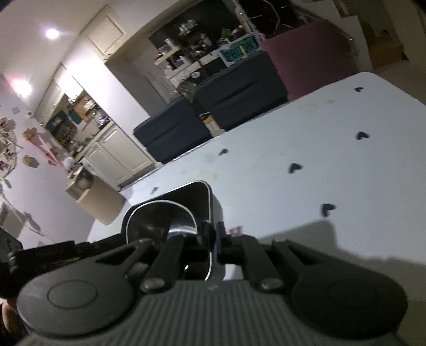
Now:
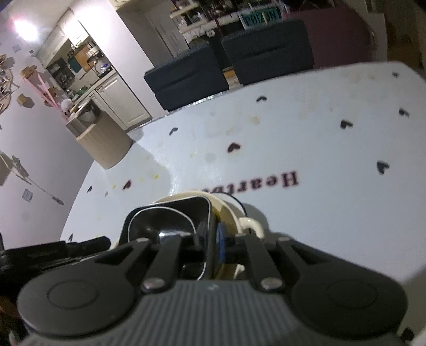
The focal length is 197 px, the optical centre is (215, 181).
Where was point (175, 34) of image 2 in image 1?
[164, 79]
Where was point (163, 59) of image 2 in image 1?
[156, 106]
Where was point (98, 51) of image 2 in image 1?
[95, 104]
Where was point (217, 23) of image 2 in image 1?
[199, 64]
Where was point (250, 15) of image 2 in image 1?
[229, 50]
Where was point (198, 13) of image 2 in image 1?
[181, 57]
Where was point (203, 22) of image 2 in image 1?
[187, 64]
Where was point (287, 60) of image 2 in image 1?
[259, 97]
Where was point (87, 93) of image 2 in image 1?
[90, 144]
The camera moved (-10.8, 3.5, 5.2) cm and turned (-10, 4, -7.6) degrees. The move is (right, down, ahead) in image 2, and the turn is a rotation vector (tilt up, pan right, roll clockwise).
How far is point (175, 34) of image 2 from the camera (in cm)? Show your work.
In image 1: (164, 79)
Lens distortion: too large to triangulate
Depth ≈ 176.2 cm
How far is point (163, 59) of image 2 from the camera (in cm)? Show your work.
In image 1: (156, 106)
Lens distortion: too large to triangulate
Depth ≈ 185.0 cm
